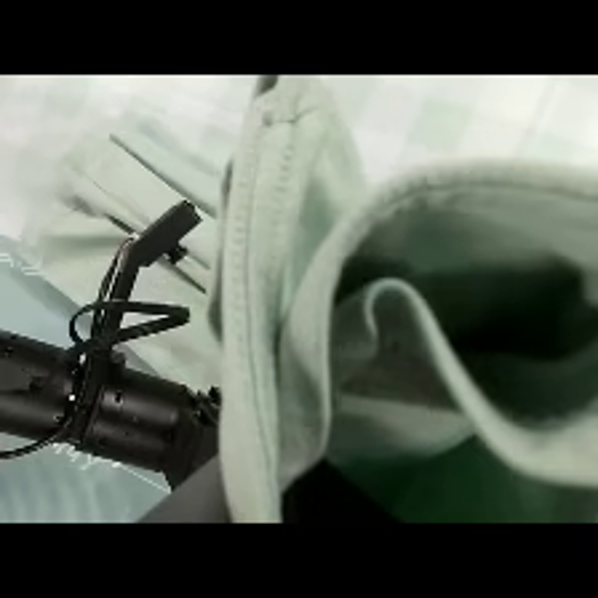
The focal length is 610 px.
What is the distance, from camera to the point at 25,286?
542 mm

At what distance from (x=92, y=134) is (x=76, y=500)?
0.316 meters

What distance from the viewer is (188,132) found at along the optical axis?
1.679 ft

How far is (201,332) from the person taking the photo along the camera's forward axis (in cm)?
47.4

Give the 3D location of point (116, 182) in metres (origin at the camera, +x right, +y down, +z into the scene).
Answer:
(-0.120, -0.125, 0.513)

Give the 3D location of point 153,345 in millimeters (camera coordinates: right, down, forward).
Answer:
(-83, 11, 477)

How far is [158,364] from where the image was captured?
1.550 ft

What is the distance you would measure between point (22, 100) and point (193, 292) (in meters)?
0.257

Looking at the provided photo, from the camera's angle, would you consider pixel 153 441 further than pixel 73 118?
No

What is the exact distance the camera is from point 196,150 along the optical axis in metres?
0.507

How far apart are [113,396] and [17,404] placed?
56 mm

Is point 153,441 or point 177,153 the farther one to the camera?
point 177,153

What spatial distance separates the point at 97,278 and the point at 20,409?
0.175 meters

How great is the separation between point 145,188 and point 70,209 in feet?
0.245

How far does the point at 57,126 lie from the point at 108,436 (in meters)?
0.323

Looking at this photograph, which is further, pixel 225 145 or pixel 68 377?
pixel 225 145

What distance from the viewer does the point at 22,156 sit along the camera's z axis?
0.553 meters

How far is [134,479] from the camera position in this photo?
50.6 centimetres

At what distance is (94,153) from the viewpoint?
52.9 centimetres

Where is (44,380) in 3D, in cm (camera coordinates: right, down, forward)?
(-12.6, 2.8, 35.7)

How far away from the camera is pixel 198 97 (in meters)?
0.513
